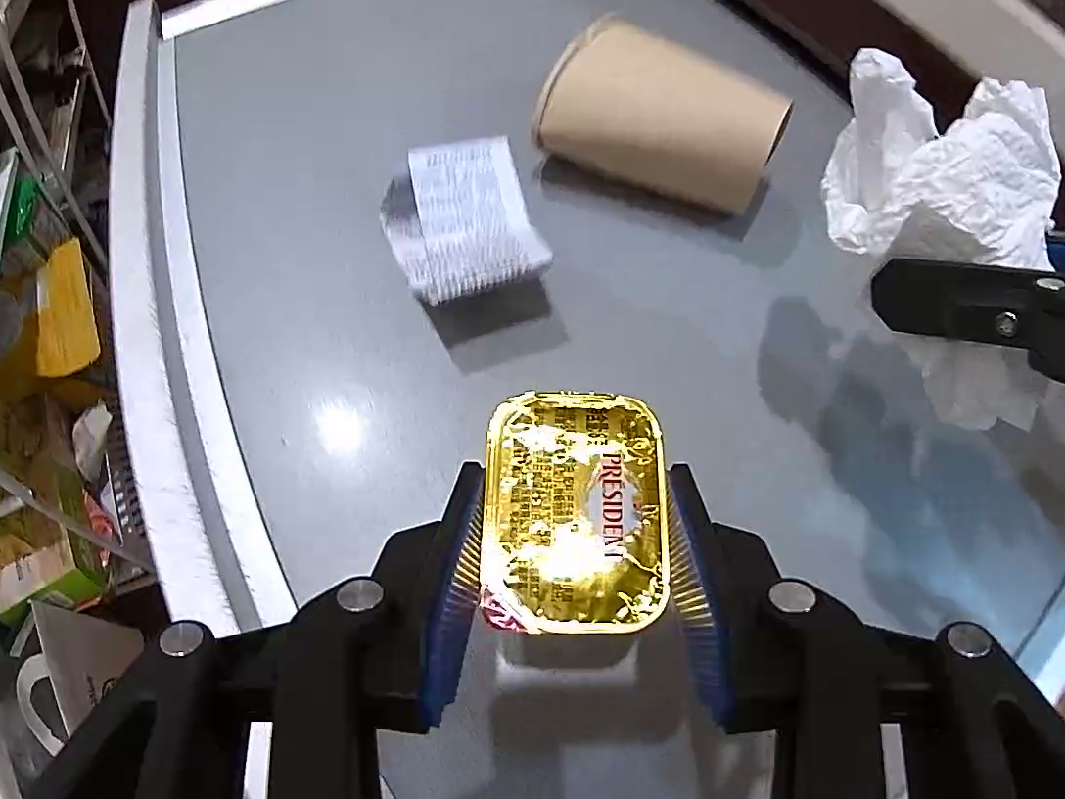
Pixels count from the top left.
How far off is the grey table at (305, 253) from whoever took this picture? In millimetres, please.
Its depth is about 204 mm.
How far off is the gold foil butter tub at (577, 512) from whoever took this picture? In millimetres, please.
Its depth is about 109 mm.
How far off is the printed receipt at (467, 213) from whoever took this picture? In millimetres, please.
Its depth is about 203 mm.
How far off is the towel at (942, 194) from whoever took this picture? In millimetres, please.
Its depth is about 116 mm.
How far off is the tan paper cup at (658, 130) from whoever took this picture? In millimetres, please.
Its depth is about 209 mm.
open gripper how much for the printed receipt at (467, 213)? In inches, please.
2.0 in wide.
